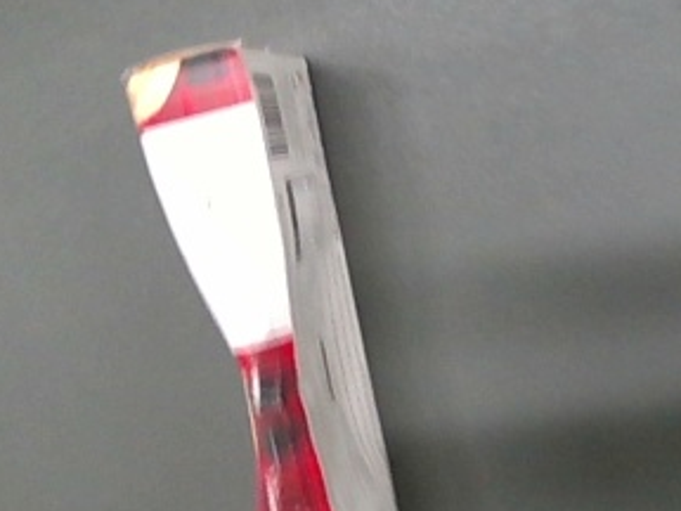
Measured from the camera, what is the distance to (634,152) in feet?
1.12

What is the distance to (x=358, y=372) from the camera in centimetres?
37.1

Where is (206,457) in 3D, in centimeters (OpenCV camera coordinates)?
(-5.9, 9.1, 41.5)

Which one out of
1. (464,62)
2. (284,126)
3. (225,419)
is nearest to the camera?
(284,126)

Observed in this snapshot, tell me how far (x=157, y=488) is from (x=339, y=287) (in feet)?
0.45

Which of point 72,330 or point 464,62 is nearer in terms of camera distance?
point 464,62

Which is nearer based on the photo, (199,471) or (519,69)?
(519,69)

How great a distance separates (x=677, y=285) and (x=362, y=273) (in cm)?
12.6

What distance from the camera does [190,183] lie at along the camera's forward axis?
1.027 ft

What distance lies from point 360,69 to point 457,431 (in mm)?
152

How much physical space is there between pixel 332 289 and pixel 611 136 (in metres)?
0.12

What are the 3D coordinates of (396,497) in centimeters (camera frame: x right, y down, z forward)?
(2.4, 10.4, 38.9)

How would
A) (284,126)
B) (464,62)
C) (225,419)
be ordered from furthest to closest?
(225,419)
(464,62)
(284,126)

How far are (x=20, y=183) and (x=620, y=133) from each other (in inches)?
10.20

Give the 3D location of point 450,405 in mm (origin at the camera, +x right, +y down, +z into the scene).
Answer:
(46, 62, 376)

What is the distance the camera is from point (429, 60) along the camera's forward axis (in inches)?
14.20

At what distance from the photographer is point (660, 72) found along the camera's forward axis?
33.5 centimetres

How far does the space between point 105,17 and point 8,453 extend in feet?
0.67

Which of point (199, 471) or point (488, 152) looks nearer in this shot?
point (488, 152)

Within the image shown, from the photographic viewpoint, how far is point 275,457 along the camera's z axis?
12.30 inches

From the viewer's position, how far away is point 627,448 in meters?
0.36

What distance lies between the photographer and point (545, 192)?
1.159 ft

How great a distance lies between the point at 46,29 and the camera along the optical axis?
40.8cm
